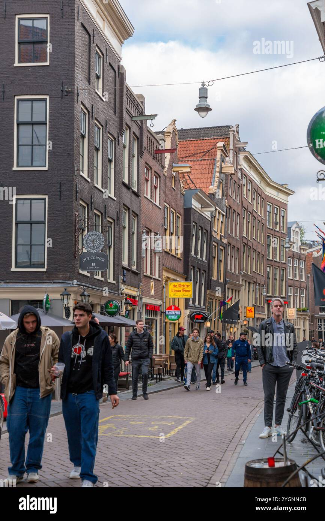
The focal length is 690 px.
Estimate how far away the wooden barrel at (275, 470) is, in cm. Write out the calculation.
Opposite edges: (244, 472), (298, 472)
Actual size ≈ 35.6 cm
Size in the image = 298 - 244 = 54 px
Distance from the camera = focal length × actual size / size in the image = 690 × 35.6 / 54 = 454.9 cm
